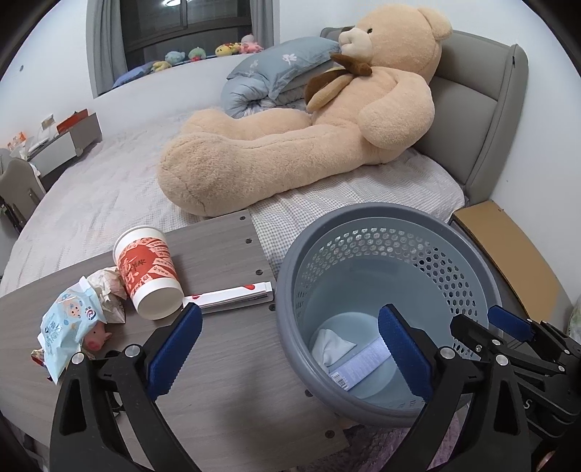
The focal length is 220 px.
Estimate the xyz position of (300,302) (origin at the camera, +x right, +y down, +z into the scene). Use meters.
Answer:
(0.012, 0.072, 0.263)

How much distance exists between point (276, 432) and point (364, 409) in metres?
0.073

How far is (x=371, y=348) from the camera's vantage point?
35.2cm

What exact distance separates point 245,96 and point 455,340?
1.122m

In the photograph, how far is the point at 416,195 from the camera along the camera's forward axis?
21.41 inches

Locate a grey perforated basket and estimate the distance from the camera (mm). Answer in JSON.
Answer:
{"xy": [389, 214], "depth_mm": 281}

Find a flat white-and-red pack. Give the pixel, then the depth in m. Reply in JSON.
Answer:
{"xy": [232, 294], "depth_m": 0.201}

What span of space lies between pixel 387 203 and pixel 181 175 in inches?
12.97

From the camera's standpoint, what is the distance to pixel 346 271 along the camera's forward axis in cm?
34.7

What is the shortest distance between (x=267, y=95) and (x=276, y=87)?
0.402 feet

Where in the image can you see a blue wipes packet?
(69, 327)

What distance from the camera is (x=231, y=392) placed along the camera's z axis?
15.5 centimetres

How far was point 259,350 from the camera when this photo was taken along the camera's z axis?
7.22 inches

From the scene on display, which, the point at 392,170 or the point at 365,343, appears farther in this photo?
the point at 392,170

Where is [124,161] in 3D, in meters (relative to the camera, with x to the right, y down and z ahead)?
(-0.751, -0.371, 0.748)

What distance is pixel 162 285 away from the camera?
0.174 meters

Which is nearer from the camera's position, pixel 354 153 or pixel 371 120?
pixel 371 120

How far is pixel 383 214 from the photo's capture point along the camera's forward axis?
282mm

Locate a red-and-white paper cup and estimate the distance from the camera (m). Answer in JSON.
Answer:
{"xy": [149, 272], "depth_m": 0.174}

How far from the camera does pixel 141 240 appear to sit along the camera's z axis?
0.624 ft

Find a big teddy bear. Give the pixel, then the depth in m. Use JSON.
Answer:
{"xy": [291, 145], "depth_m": 0.465}

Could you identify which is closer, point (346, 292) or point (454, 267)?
point (454, 267)

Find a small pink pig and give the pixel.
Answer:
(96,336)
